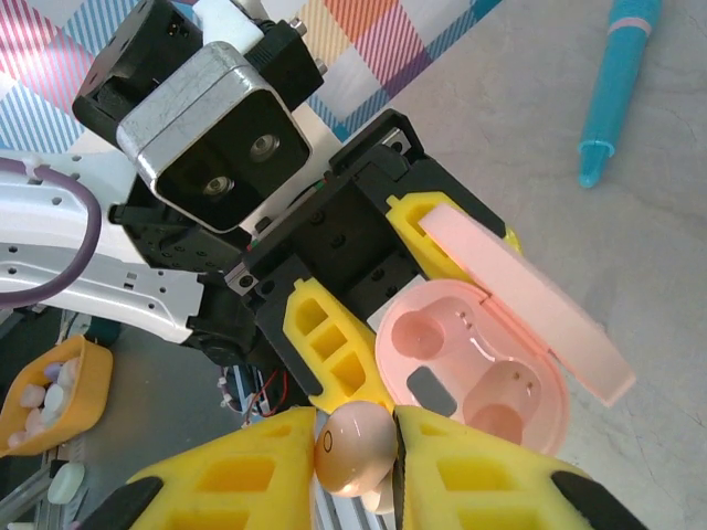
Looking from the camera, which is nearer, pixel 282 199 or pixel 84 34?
pixel 282 199

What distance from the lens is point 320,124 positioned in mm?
164

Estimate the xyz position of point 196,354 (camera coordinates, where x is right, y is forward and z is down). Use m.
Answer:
(-0.227, 0.647, 0.132)

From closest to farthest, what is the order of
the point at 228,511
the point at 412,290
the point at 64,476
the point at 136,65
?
the point at 228,511 → the point at 412,290 → the point at 136,65 → the point at 64,476

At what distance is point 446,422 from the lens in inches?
3.16

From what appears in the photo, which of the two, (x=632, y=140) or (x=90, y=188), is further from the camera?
(x=632, y=140)

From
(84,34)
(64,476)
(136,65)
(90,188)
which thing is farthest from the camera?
(64,476)

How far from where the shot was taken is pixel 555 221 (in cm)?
42.0

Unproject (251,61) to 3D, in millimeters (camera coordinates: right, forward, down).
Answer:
(-27, 121, -57)

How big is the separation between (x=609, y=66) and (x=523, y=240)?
0.188 metres

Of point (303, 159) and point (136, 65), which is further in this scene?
point (136, 65)

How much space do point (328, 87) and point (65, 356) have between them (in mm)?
653

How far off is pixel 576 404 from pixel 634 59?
33.3cm

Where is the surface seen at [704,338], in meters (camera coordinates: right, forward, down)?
(0.261, 0.315, 0.053)

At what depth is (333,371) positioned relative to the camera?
0.136 metres

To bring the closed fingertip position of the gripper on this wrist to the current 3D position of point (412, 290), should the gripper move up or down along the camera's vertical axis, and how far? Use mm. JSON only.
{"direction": "up", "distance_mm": 28}

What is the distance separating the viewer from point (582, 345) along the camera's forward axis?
0.096 m

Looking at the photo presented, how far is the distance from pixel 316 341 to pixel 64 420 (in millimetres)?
714

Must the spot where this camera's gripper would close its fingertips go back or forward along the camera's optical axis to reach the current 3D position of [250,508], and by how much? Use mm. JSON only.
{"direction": "back", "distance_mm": 36}

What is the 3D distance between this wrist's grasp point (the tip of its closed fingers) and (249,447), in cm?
2.8

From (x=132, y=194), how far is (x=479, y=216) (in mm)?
224

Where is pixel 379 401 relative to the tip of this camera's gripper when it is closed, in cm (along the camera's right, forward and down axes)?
(0.8, 3.6, 0.5)

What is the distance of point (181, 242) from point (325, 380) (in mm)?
194

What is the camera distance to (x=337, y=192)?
0.521ft

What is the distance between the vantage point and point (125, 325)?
31.61 inches

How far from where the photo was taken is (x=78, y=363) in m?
0.714

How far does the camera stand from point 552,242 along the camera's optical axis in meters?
0.411
